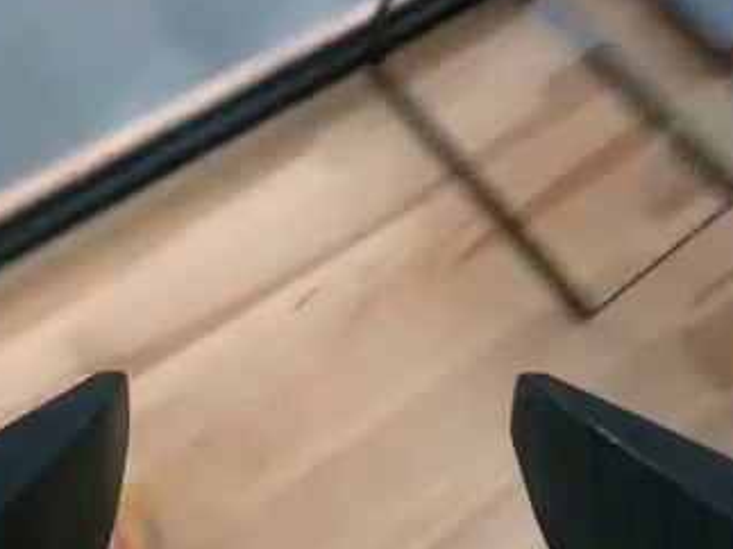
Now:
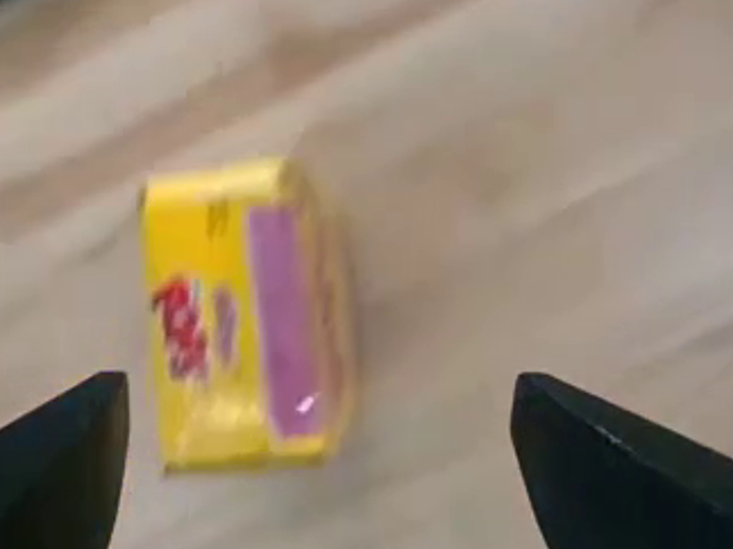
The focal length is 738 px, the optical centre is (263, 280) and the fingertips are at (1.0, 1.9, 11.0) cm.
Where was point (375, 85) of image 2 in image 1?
[161, 389]
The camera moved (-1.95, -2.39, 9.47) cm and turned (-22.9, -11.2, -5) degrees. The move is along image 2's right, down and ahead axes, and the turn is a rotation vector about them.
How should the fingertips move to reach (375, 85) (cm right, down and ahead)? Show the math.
In image 1: (161, 389)
Lens distortion: small
Without the rotation = (161, 389) rotated by (22.9, 11.2, 5) degrees = (311, 86)
Shift in x = 311 − 375 = -64 px
Pixels from centre = 311 − 263 = 48 px
Depth = (focal length × move right − pixels from centre × move ahead) / shift = (738 × (-1.95) − 48 × 9.47) / (-64) = (-1439.1 − 454.56) / (-64) = -1893.66 / (-64) = 29.6 cm
Right of the camera = (x − centre x) × depth / focal length = (375 − 263) × 29.6 / 738 = 4.5 cm
Down from the camera = (y − centre y) × depth / focal length = (85 − 280) × 29.6 / 738 = -7.8 cm
From the fingertips = (right, down, depth) − fingertips = (4.5, -7.8, 29.6) − (1.0, 1.9, 11.0) = (3.5, -9.7, 18.6) cm
Between the fingers? no
